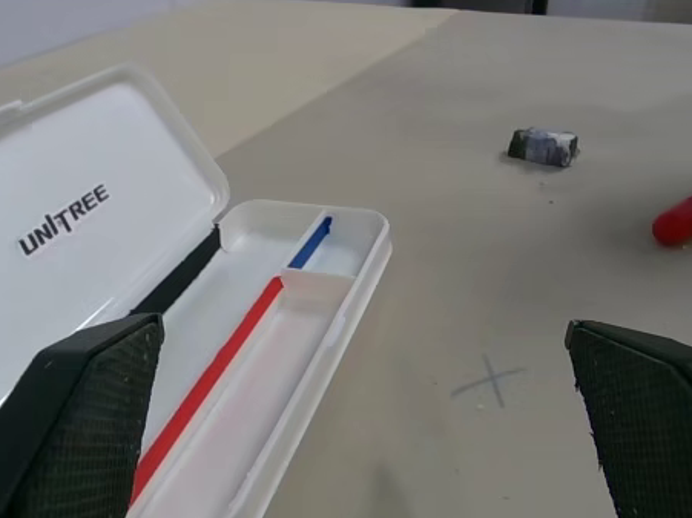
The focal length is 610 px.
[INFO] pixel (674, 445) depth (from camera): 2.9 in
[INFO] pixel (276, 226) depth (from camera): 12.8 in
[INFO] pixel (89, 371) depth (from camera): 2.9 in
